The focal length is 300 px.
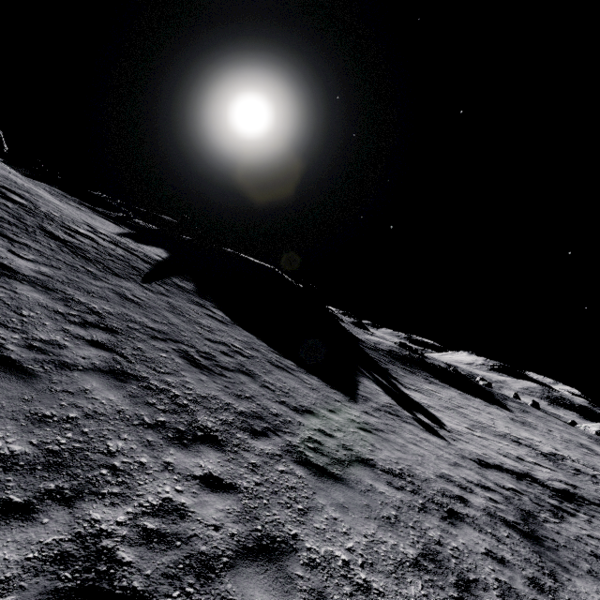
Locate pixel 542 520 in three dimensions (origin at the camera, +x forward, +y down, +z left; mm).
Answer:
(8828, 6497, -7131)

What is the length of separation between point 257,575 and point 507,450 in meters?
18.2

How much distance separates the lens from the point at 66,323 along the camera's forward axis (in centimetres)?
670

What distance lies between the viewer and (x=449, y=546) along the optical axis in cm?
558

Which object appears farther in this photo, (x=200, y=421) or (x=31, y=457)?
(x=200, y=421)

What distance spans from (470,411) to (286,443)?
24589 mm

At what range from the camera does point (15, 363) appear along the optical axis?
15.6ft

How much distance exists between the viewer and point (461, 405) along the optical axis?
87.0ft

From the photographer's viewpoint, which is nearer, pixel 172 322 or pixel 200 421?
pixel 200 421

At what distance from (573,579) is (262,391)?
7.98 meters

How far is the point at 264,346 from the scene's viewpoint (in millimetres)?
13656

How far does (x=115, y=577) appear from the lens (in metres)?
2.75

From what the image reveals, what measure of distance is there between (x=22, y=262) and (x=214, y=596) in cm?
1008

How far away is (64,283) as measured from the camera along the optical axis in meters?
8.78

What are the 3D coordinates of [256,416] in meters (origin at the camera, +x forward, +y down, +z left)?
(7.04, 2.74, 1.02)

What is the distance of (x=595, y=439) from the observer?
1729 inches

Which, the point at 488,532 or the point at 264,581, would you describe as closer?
the point at 264,581

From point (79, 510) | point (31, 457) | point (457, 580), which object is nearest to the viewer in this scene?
point (79, 510)

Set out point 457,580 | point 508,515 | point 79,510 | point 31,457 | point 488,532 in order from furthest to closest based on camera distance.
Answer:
point 508,515, point 488,532, point 457,580, point 31,457, point 79,510

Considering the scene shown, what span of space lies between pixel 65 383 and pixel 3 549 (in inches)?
108

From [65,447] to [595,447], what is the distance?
52.0 metres

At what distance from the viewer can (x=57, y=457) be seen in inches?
143

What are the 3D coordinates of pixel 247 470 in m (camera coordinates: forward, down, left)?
(5.06, 2.87, 0.89)
